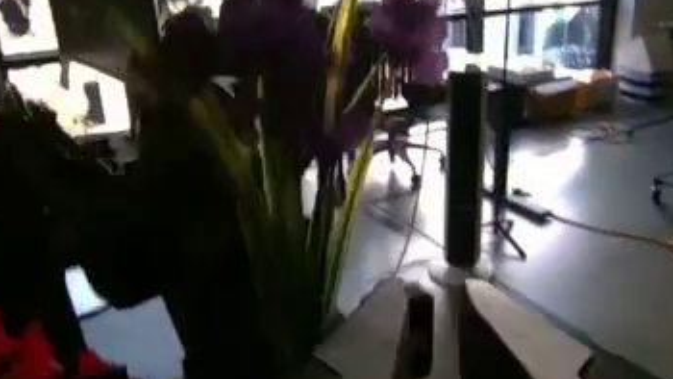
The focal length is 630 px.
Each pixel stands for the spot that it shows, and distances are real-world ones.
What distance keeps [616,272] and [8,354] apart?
281.0cm

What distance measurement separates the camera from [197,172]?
317 millimetres

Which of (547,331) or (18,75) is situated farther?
(18,75)

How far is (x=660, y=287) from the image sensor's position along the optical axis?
262.8 centimetres

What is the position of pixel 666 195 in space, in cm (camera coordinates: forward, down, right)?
(347.5, 3.3, 191.3)

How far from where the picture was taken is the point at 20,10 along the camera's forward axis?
3084mm

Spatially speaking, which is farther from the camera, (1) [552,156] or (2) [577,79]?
(2) [577,79]

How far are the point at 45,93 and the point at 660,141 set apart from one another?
398.1cm

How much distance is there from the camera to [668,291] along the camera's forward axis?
259.2 cm

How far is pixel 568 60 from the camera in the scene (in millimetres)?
5057

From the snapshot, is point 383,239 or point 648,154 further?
point 648,154

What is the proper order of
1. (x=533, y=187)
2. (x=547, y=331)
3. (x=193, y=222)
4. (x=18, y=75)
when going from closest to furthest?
(x=547, y=331), (x=193, y=222), (x=18, y=75), (x=533, y=187)

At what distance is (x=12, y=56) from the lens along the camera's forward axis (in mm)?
3110

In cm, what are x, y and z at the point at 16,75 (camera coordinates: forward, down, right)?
(312.9, -54.6, -153.4)

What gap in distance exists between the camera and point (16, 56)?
311.5 centimetres

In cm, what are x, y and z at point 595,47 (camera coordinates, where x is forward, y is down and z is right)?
(515.8, -120.9, 220.1)

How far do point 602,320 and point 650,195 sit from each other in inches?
56.05

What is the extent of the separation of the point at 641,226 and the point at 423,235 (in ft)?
3.778

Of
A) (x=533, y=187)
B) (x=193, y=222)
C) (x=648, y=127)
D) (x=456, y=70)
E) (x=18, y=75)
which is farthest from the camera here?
(x=648, y=127)

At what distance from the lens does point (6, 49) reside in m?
3.092

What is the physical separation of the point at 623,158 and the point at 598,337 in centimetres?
213.7

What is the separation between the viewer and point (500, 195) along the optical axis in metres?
3.462

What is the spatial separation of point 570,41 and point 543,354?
542.5 cm
